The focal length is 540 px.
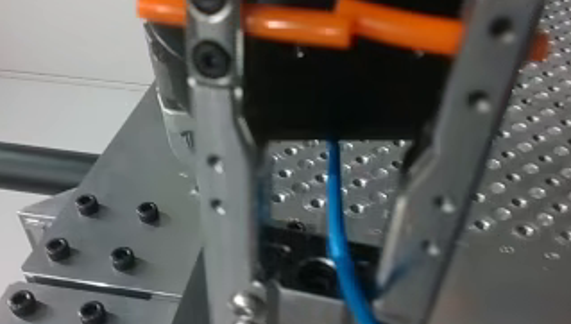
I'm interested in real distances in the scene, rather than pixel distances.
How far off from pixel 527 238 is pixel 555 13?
0.915 ft

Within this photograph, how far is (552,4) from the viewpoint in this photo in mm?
471

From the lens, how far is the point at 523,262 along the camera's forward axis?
249mm

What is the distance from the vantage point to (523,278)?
24.2cm

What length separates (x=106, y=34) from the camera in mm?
1504

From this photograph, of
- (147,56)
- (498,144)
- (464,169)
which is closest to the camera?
(464,169)

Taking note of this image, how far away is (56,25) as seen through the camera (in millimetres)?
1507

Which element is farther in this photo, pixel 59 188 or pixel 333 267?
pixel 59 188

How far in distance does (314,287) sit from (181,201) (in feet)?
0.66

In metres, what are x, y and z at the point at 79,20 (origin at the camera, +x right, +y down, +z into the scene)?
(-0.559, -0.384, 1.486)

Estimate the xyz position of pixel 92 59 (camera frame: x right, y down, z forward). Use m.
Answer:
(-0.553, -0.292, 1.563)

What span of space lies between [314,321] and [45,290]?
0.18 metres

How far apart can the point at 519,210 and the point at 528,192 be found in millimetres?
16

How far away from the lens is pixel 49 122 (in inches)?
57.61

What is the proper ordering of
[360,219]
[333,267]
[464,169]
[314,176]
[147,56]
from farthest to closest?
[147,56] → [314,176] → [360,219] → [333,267] → [464,169]

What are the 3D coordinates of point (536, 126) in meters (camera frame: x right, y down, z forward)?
(0.151, -0.021, 0.331)

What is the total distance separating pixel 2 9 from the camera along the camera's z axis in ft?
4.92

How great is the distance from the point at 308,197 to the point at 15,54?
1566 mm

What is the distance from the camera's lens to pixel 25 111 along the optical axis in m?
1.50

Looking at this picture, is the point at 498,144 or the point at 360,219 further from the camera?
the point at 498,144

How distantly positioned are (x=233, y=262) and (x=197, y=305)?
15.2cm

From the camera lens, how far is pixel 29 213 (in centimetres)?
28.8

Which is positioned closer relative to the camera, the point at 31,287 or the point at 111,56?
the point at 31,287
